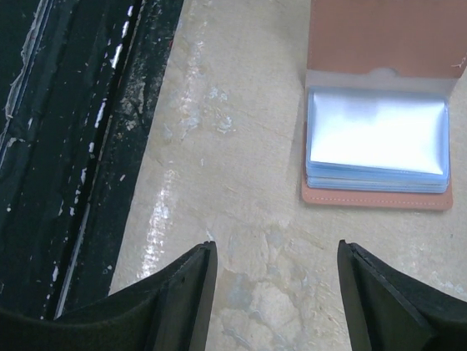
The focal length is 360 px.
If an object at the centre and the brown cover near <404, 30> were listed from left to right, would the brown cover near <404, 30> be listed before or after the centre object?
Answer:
after
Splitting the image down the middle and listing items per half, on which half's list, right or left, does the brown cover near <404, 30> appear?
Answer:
right
